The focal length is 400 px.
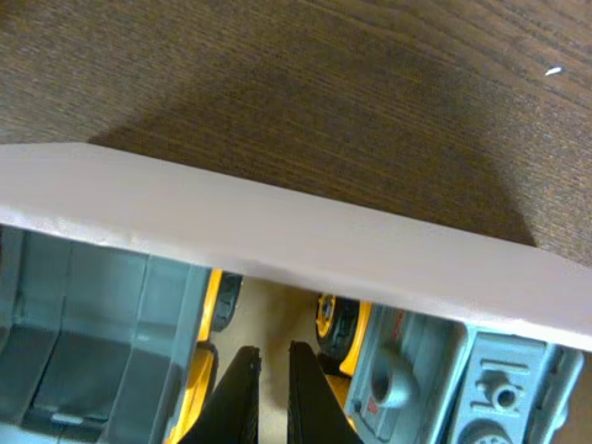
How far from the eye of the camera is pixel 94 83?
139 millimetres

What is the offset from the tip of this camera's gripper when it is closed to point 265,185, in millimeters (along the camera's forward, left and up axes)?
(54, 3, 48)

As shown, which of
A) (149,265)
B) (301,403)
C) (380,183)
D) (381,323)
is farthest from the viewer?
(380,183)

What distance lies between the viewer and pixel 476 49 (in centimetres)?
15.1

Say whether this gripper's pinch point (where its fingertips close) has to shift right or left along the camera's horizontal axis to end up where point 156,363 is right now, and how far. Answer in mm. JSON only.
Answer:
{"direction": "left", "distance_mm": 25}

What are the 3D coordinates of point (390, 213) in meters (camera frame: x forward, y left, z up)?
(0.160, -0.036, 0.003)

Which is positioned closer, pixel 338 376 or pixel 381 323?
pixel 381 323

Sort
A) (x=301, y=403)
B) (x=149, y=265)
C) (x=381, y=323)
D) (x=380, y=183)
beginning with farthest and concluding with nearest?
(x=380, y=183), (x=381, y=323), (x=149, y=265), (x=301, y=403)

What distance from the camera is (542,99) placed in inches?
6.23

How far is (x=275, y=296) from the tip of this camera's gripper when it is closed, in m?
0.067

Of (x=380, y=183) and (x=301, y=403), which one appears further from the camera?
(x=380, y=183)

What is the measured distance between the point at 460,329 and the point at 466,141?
0.088m

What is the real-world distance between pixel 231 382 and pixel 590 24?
0.177 meters

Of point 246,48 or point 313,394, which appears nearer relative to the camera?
point 313,394

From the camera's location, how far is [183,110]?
0.472 ft

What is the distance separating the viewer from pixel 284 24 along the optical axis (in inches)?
5.59

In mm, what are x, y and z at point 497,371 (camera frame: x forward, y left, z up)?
(99, -48, -36)

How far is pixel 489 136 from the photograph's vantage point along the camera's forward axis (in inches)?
6.26

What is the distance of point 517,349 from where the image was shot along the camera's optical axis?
0.323ft

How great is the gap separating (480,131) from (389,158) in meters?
0.036

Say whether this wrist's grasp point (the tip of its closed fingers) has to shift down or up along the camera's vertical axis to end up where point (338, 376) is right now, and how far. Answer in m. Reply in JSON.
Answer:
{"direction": "down", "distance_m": 0.018}

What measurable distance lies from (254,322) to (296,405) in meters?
0.099

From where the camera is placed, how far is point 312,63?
146 millimetres

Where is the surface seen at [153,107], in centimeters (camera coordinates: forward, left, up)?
(14.3, 5.2, 4.2)

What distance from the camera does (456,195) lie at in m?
0.162

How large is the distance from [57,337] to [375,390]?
82 mm
